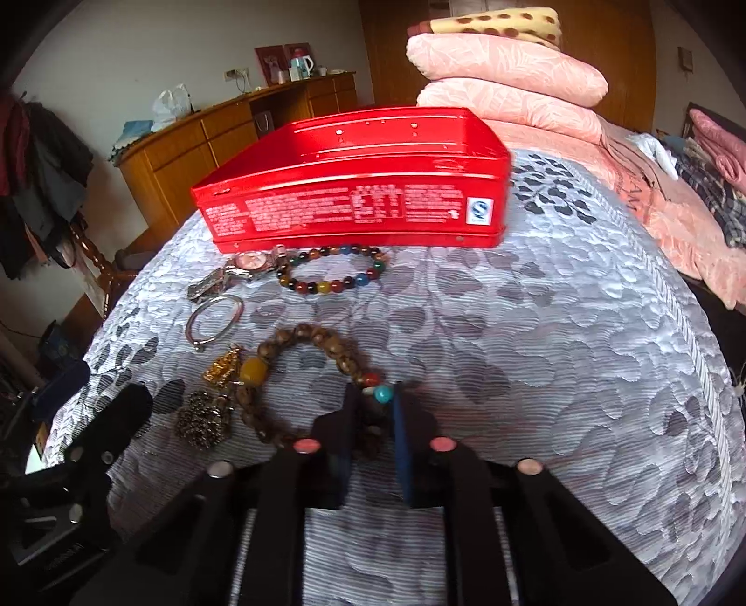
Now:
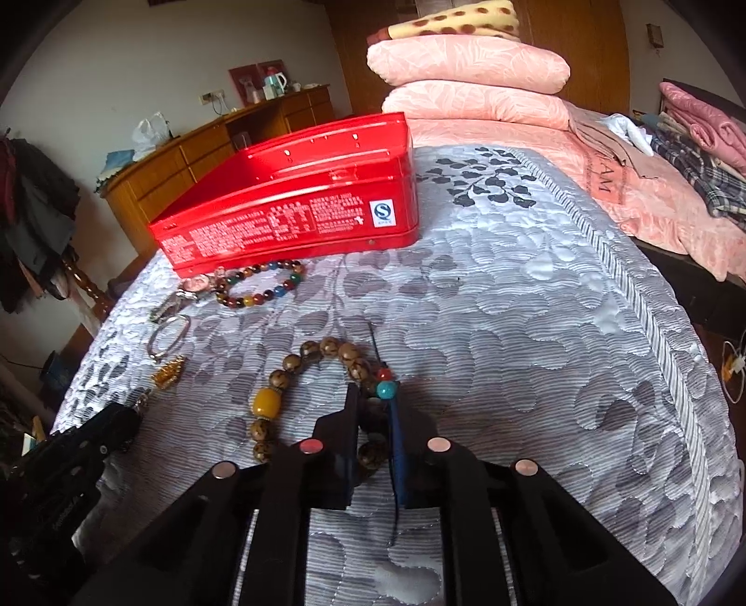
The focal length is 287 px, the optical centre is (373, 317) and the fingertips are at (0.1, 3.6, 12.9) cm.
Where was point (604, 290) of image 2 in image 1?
[660, 312]
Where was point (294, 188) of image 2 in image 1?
[388, 168]
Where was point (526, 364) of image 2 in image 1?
[612, 376]
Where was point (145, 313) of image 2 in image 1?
[177, 290]
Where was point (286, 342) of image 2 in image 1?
[382, 339]
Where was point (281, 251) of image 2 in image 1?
[353, 234]
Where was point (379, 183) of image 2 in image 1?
[483, 180]
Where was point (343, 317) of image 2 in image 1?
[445, 316]
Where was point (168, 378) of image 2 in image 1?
[223, 373]
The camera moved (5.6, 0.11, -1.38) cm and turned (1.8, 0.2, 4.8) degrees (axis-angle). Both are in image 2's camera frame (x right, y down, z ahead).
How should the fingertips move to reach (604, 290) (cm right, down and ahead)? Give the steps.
In image 1: (660, 312)
Lens distortion: too large to triangulate
Estimated depth ≈ 14.1 cm
Right of the camera ≈ 15.0 cm
Down from the camera ≈ -1.8 cm
Offset = (right, down, depth) - fingertips = (15.0, -1.8, 14.1) - (0.1, 3.6, 12.9) = (14.9, -5.4, 1.2) cm
Between the fingers? no
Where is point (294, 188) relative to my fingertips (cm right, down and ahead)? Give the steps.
In image 1: (388, 168)
Lens distortion: too large to triangulate
Estimated depth ≈ 17.3 cm
Right of the camera ≈ -5.3 cm
Down from the camera ≈ -8.7 cm
Offset = (right, down, depth) - fingertips = (-5.3, -8.7, 17.3) - (0.1, 3.6, 12.9) = (-5.4, -12.3, 4.4) cm
Between the fingers? no
